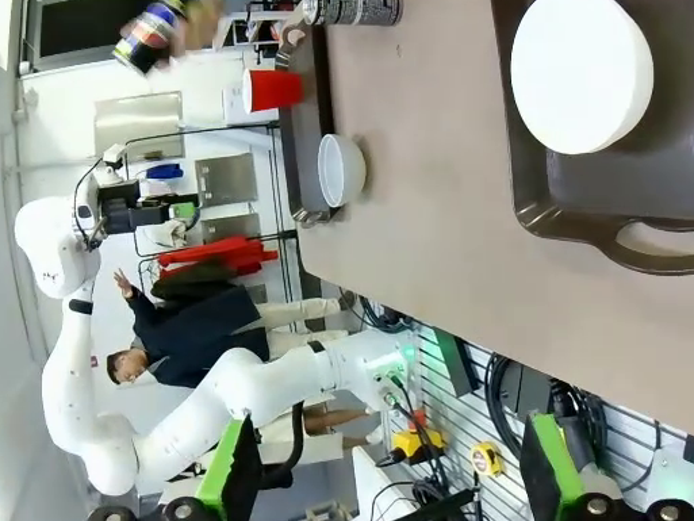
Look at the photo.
Query: Let me know the depth of the point at (487, 260). Report lengths in cm. Reply in plain English.
Result: Approximately 48.5 cm.
Query: What's the distance from my viewpoint to the point at (472, 136)? Report lengths in cm. Reply in plain English.
Result: It's about 47.5 cm away.
Query: If I drew a straight line from the point at (472, 136) to the point at (378, 75), how long would it be? Report lengths in cm. Reply in plain English.
Result: 22.9 cm
Query: Given the point at (206, 145) and the point at (333, 60), return the one farther from the camera. Reply in plain English.
Result: I'd go with the point at (206, 145).
Query: What's the distance from my viewpoint to the point at (451, 111)? Report lengths in cm. Reply in plain English.
Result: The point at (451, 111) sits about 50.1 cm away.
Query: How much farther into the scene does the point at (378, 75) lie than the point at (618, 347)? Report lengths in cm. Reply in plain English.
Result: By about 31.1 cm.
Query: Give the 3D distance separating the point at (206, 145) and the point at (333, 60). Report lengths in cm. Reply in plain English.
Result: It's about 311.4 cm.
Query: If you measured straight from the point at (451, 111) to the point at (487, 260) with a ruler, what would you get? Report lengths in cm. Reply in plain English.
Result: That's roughly 16.3 cm.
